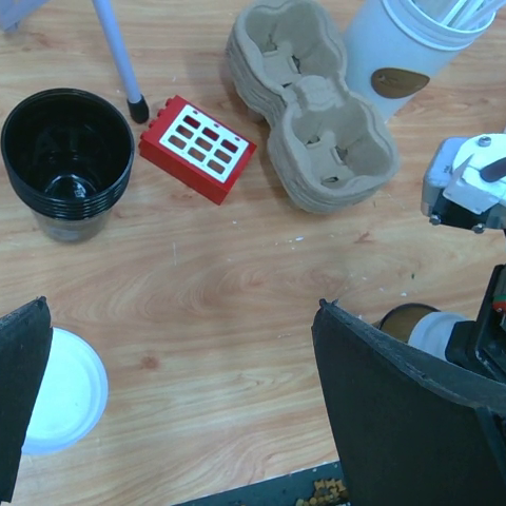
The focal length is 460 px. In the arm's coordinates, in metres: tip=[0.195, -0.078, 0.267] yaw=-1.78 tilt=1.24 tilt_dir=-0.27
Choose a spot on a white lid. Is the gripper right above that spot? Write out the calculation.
White lid: at (67, 411)
Where the gripper would land: (123, 378)
Gap right in the picture ≈ -0.043 m
Gap up in the picture ≈ -0.029 m
Picture right, in the arm's axes = (cos(yaw), sin(yaw)) = (cos(-1.78), sin(-1.78)) = (-0.208, -0.978)
Picture up, in the arm's axes = (-sin(yaw), cos(yaw)) = (0.978, -0.208)
Move = gap right * picture right + gap up * picture up = -0.043 * (-0.208, -0.978) + (-0.029) * (0.978, -0.208) = (-0.019, 0.048) m
Target = tip + move = (0.195, -0.078) + (-0.019, 0.048) = (0.176, -0.030) m
Distance to move = sqrt((-0.019)^2 + 0.048^2) = 0.052 m
Lined up (within 0.02 m)? 0.052 >= 0.02, so no
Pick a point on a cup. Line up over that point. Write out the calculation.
Cup: at (67, 141)
Where the gripper would land: (123, 378)
Gap right in the picture ≈ -0.061 m
Gap up in the picture ≈ 0.174 m
Picture right, in the arm's axes = (cos(yaw), sin(yaw)) = (cos(-1.78), sin(-1.78)) = (-0.208, -0.978)
Picture up, in the arm's axes = (-sin(yaw), cos(yaw)) = (0.978, -0.208)
Move = gap right * picture right + gap up * picture up = -0.061 * (-0.208, -0.978) + 0.174 * (0.978, -0.208) = (0.183, 0.023) m
Target = tip + move = (0.195, -0.078) + (0.183, 0.023) = (0.378, -0.055) m
Distance to move = sqrt(0.183^2 + 0.023^2) = 0.184 m
Lined up before moving (within 0.02 m)? 0.184 >= 0.02, so no
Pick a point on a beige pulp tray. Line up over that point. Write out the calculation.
Beige pulp tray: at (331, 144)
Where the gripper would land: (123, 378)
Gap right in the picture ≈ 0.194 m
Gap up in the picture ≈ 0.232 m
Picture right, in the arm's axes = (cos(yaw), sin(yaw)) = (cos(-1.78), sin(-1.78)) = (-0.208, -0.978)
Picture up, in the arm's axes = (-sin(yaw), cos(yaw)) = (0.978, -0.208)
Move = gap right * picture right + gap up * picture up = 0.194 * (-0.208, -0.978) + 0.232 * (0.978, -0.208) = (0.187, -0.238) m
Target = tip + move = (0.195, -0.078) + (0.187, -0.238) = (0.382, -0.316) m
Distance to move = sqrt(0.187^2 + (-0.238)^2) = 0.303 m
Lined up before moving (within 0.02 m)? 0.303 >= 0.02, so no
